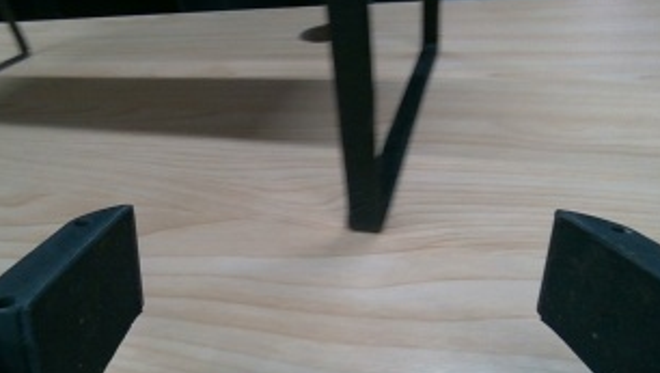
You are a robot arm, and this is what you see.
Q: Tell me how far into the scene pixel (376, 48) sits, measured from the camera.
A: roughly 40.9 cm
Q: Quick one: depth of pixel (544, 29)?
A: roughly 40.9 cm
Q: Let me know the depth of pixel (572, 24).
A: roughly 41.2 cm
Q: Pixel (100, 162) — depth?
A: roughly 28.5 cm
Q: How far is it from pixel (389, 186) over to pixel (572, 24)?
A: roughly 28.2 cm
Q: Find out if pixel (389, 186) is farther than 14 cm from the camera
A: yes
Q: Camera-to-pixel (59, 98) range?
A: roughly 38.8 cm
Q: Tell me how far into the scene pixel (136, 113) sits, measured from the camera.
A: roughly 34.5 cm
